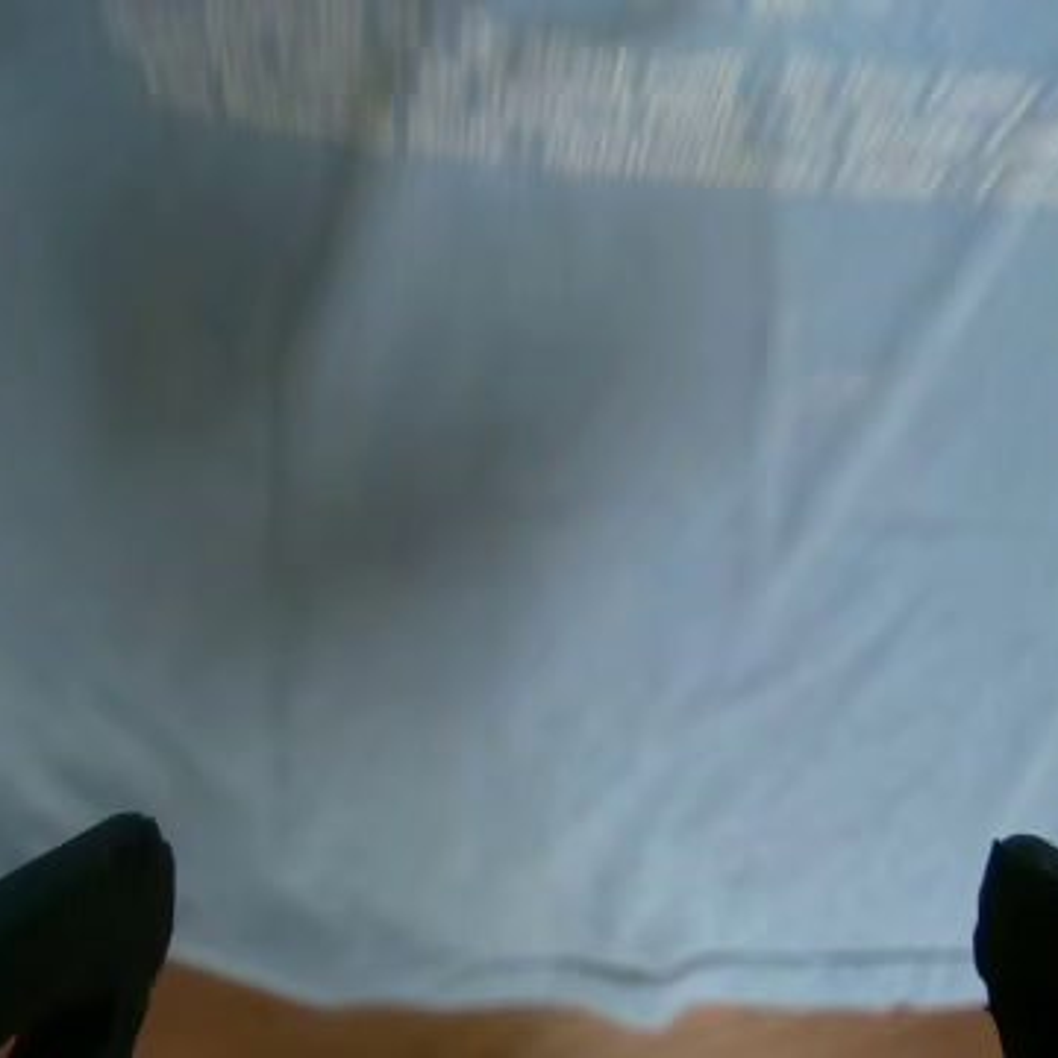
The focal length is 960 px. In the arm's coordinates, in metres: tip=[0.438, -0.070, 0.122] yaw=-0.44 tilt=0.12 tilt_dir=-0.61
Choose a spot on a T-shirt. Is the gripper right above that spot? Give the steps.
T-shirt: pixel (621, 465)
Where the gripper would land: (511, 416)
Gap right in the picture ≈ 0.024 m
Gap up in the picture ≈ -0.013 m
Picture right, in the arm's axes = (cos(yaw), sin(yaw)) = (cos(-0.44), sin(-0.44)) = (0.905, -0.426)
Picture up, in the arm's axes = (-sin(yaw), cos(yaw)) = (0.426, 0.905)
Move = gap right × picture right + gap up × picture up = 0.024 × (0.905, -0.426) + (-0.013) × (0.426, 0.905) = (0.016, -0.022) m
Target = tip + move = (0.438, -0.070) + (0.016, -0.022) = (0.454, -0.092) m
Distance to move = √(0.016² + (-0.022)²) = 0.027 m
Lined up (within 0.02 m)? 0.027 ≥ 0.02, so no
